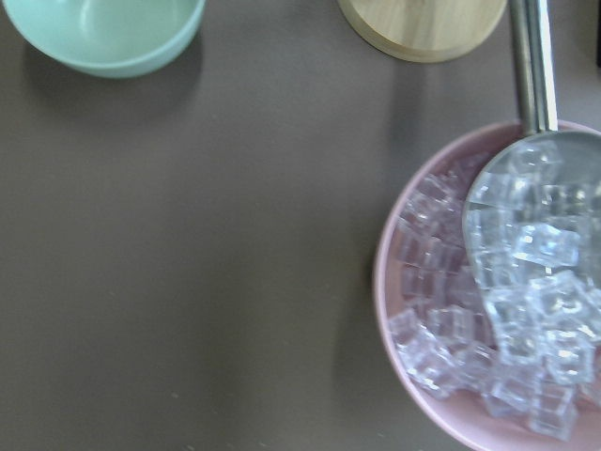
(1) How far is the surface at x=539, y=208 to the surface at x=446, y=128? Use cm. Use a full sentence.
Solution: The Euclidean distance from the surface at x=539, y=208 to the surface at x=446, y=128 measures 11.4 centimeters.
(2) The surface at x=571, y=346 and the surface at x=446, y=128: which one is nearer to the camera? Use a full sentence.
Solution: In the depth comparison of the surface at x=571, y=346 and the surface at x=446, y=128, the closer one is the surface at x=571, y=346.
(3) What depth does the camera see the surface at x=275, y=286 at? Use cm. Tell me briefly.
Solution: The depth of the surface at x=275, y=286 is 32.9 centimeters.
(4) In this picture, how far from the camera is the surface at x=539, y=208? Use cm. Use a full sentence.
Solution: The estimated depth of the surface at x=539, y=208 from the camera is 26.5 centimeters.
